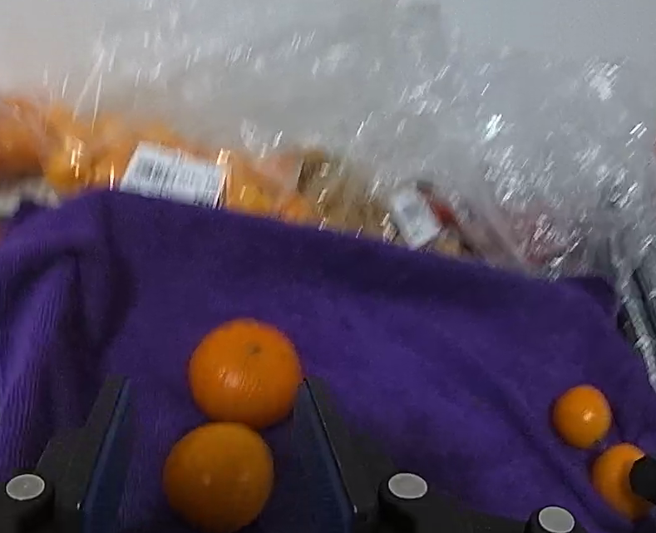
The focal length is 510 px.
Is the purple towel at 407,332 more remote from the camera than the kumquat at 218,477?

Yes.

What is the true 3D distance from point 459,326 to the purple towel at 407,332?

The 3D distance between point 459,326 and the purple towel at 407,332 comes to 41 mm.

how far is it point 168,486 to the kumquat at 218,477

The segment joining point 168,486 and the kumquat at 218,477 has a length of 16 mm.

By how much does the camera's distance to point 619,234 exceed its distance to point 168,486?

The front-to-back separation from point 168,486 back to point 619,234 is 230 mm.

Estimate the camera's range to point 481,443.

The depth at point 481,443 is 227 mm.

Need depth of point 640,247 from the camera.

From the lens, point 640,247 is about 360 mm away.

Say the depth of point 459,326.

The distance from the camera to point 459,326 is 298 mm.

